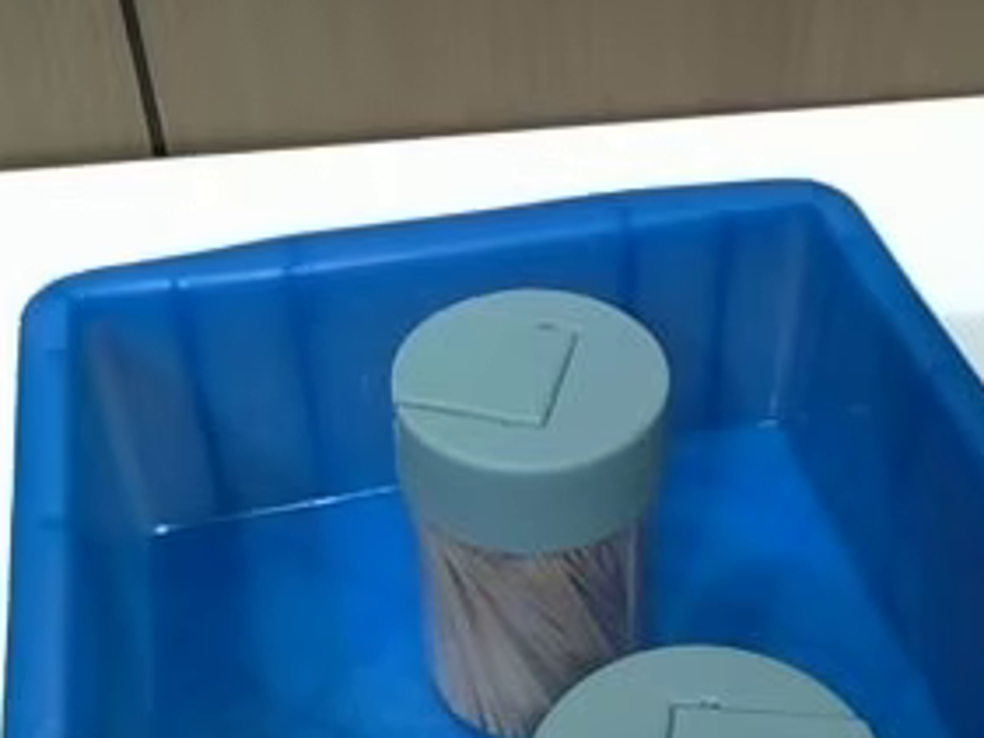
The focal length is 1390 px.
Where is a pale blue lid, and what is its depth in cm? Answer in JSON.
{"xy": [530, 393], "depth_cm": 24.0}
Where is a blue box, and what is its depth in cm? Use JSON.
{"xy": [211, 641], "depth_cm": 29.7}
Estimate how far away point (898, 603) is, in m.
0.30
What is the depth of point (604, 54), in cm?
47.1
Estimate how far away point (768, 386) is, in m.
0.35
